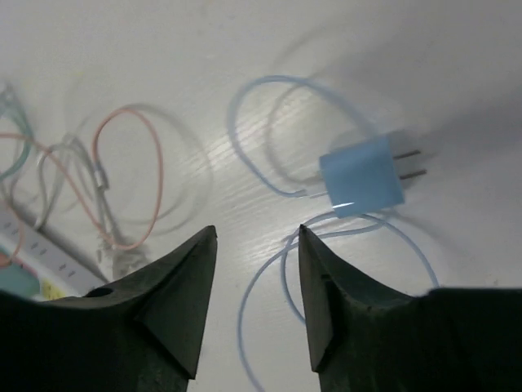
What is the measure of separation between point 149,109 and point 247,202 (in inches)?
4.40

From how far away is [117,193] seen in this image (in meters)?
0.304

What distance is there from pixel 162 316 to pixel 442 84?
0.187 meters

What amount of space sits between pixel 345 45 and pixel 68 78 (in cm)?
24.5

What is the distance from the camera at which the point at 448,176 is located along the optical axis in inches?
7.62

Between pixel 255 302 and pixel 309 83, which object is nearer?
pixel 309 83

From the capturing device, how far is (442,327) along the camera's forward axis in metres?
0.034

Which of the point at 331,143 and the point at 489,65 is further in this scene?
the point at 331,143

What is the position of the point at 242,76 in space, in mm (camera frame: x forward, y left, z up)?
(224, 18, 83)

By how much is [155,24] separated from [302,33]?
4.50 inches

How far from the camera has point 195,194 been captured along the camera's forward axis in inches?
10.63

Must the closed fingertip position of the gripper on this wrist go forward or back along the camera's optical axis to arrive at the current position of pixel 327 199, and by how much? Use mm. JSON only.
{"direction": "forward", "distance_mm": 79}

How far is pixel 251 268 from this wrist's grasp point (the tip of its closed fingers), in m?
0.130

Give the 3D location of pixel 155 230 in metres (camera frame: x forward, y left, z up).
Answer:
(0.300, 0.105, -0.034)

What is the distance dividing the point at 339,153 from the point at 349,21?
78 millimetres

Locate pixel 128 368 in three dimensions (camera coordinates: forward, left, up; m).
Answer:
(0.065, 0.028, -0.035)

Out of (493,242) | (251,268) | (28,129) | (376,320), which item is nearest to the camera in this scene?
(376,320)

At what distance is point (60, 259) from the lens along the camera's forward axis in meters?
0.343

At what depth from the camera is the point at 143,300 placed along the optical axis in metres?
0.070

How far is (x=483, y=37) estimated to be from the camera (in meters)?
0.168

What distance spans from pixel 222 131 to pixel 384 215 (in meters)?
0.132

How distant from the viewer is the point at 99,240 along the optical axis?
31.2 cm

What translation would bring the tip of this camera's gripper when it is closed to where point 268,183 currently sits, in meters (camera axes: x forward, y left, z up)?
(0.092, -0.006, 0.027)

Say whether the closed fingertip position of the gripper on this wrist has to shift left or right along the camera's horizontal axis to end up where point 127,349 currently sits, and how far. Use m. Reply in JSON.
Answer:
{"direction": "left", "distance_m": 0.021}

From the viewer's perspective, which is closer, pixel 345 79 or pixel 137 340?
pixel 137 340

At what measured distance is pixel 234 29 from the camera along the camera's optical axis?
0.710ft

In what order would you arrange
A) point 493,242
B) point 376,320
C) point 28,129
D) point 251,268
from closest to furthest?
1. point 376,320
2. point 493,242
3. point 251,268
4. point 28,129
